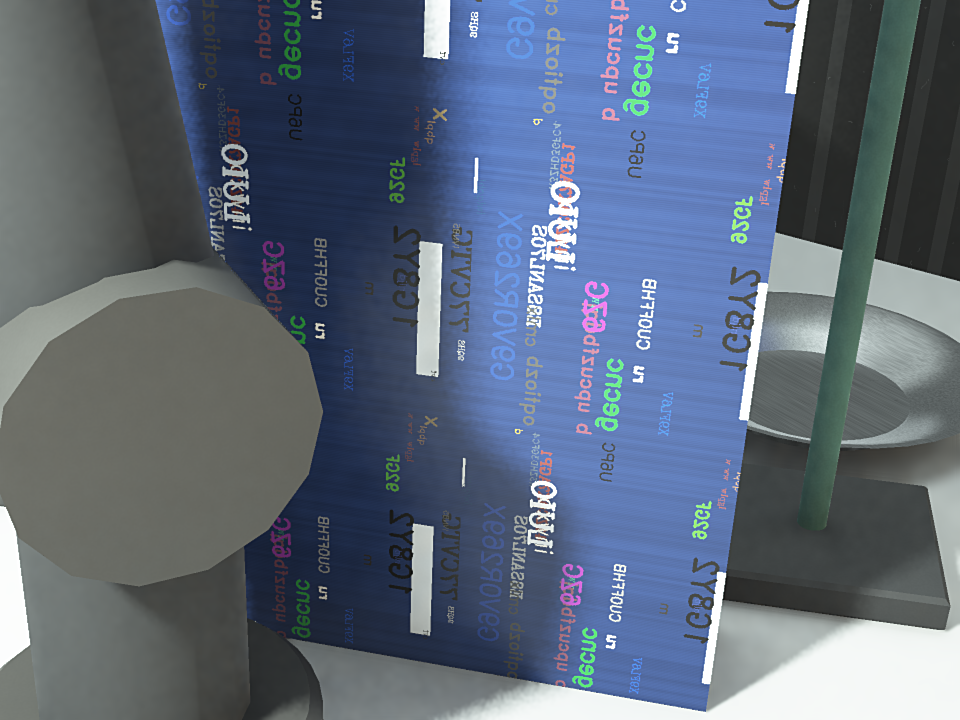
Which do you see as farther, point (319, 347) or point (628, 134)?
point (319, 347)

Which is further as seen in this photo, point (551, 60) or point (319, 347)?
point (319, 347)

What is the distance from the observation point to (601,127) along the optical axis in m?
0.42

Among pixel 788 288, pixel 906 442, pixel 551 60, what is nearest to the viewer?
pixel 551 60

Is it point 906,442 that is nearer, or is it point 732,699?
point 732,699

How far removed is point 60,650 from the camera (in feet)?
1.31

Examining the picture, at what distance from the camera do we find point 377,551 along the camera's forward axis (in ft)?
1.65

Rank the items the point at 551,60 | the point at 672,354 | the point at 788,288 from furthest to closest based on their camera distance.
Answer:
the point at 788,288, the point at 672,354, the point at 551,60

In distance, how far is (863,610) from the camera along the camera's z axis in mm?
550

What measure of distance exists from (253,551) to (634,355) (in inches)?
6.45

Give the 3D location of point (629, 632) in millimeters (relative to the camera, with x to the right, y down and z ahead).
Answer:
(52, 95, 493)

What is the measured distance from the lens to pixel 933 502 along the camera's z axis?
634mm

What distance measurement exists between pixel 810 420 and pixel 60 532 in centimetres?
43.1

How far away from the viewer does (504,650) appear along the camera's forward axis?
508 mm

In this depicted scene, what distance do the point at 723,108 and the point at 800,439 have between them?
265mm

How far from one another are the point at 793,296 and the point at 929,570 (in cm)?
25.1

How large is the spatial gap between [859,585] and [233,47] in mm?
311

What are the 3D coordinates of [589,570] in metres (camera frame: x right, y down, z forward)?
(0.038, 0.072, 0.485)

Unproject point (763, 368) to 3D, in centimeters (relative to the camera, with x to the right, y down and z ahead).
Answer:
(14.8, 0.4, 73.8)

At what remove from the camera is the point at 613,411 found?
1.498 feet

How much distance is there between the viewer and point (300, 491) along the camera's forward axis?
1.632 feet

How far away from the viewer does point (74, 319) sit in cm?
33.2

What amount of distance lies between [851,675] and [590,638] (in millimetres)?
104
